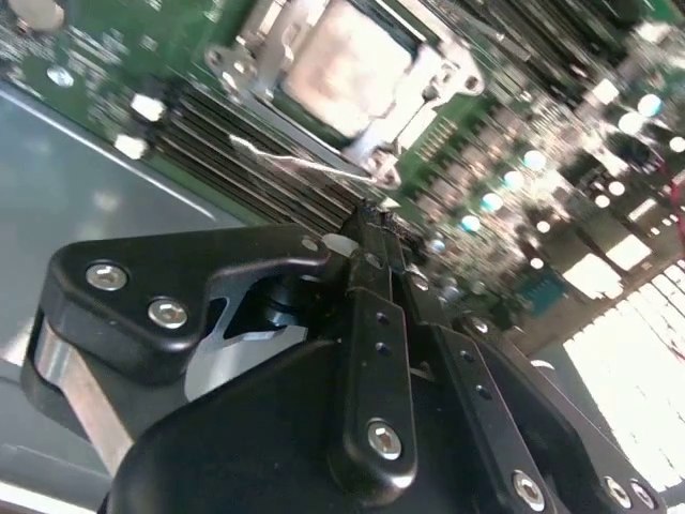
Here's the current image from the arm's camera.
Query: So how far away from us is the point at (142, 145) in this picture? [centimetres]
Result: Roughly 18.5 centimetres.
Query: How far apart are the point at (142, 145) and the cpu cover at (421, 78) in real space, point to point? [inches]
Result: Roughly 4.8 inches.
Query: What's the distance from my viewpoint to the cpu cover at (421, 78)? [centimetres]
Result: Roughly 17.5 centimetres.
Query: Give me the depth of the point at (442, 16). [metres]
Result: Roughly 0.167 metres.
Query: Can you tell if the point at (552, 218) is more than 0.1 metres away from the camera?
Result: Yes.
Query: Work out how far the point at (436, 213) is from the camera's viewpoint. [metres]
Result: Roughly 0.215 metres.
